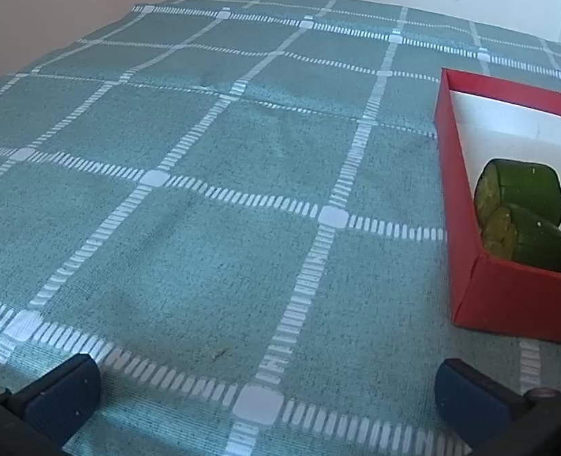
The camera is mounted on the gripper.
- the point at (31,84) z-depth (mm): 347
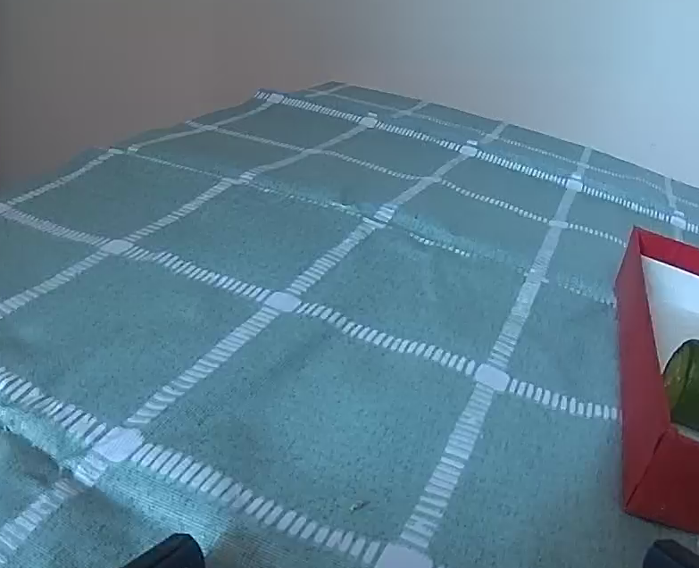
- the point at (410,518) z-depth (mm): 176
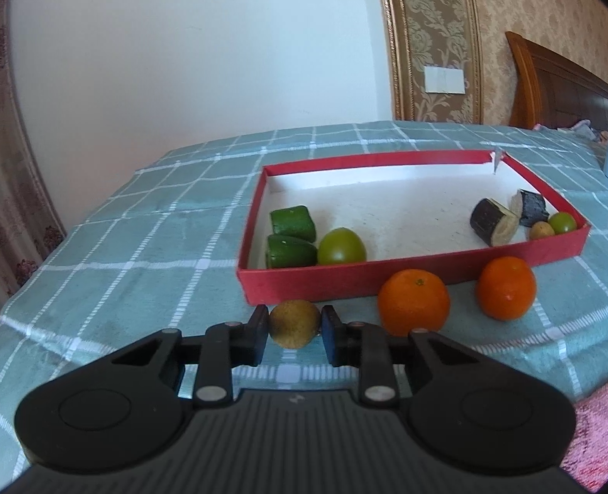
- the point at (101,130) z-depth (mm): 682
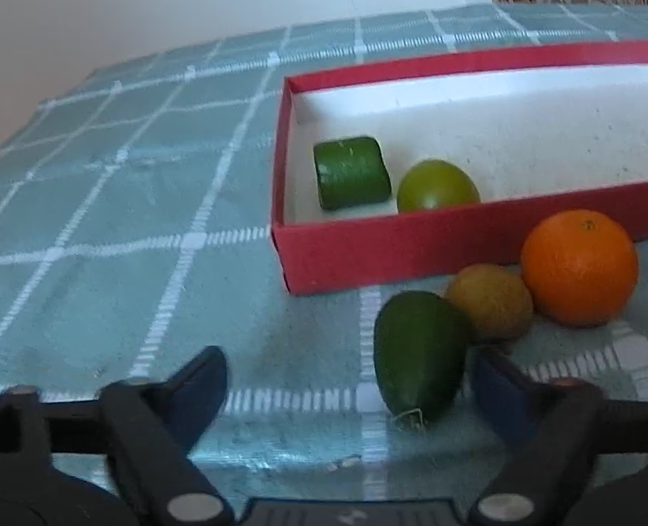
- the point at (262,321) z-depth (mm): 208
